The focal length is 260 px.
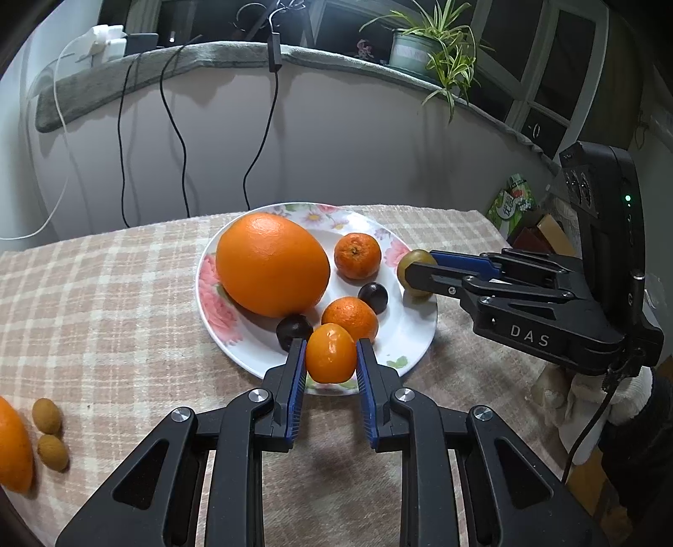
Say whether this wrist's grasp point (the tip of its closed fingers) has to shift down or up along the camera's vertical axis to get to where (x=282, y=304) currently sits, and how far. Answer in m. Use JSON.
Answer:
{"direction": "up", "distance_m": 0.020}

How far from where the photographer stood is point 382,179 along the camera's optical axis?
523 millimetres

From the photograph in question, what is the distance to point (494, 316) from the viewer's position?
10.0 centimetres

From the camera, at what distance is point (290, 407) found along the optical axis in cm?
7.5

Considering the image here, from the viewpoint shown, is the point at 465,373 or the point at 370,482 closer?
the point at 370,482

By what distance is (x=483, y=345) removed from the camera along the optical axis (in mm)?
209

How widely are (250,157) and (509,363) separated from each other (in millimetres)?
462

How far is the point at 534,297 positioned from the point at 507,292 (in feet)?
0.054

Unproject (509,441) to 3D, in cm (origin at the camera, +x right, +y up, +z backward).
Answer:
(5.0, -4.6, -5.0)

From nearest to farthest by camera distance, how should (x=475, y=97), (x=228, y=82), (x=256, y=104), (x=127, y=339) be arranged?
(x=127, y=339)
(x=228, y=82)
(x=256, y=104)
(x=475, y=97)

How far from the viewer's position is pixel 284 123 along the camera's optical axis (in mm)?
363

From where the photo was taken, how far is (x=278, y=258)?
0.143m

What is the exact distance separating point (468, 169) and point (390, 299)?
57.6cm

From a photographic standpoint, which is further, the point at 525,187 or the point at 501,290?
the point at 525,187

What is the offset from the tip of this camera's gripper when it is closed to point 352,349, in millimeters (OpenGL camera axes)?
(10, 3, 17)

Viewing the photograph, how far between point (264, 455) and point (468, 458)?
0.369ft

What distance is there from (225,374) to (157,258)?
13.1cm

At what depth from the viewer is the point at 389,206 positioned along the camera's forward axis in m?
0.346

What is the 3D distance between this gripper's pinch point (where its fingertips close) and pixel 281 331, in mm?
37

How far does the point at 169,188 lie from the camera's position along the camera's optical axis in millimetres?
362

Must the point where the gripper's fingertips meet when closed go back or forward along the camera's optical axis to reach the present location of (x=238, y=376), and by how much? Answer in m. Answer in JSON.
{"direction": "forward", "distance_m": 0.020}

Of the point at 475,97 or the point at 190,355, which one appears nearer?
the point at 190,355

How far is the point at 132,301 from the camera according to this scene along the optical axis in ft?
0.533

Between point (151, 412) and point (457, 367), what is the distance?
0.749ft

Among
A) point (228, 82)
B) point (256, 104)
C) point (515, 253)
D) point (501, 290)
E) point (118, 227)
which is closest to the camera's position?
point (501, 290)

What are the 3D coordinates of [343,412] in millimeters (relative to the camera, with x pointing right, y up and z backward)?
(7, -84, -149)

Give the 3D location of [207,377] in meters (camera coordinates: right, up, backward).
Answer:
(-0.080, -0.063, -0.144)
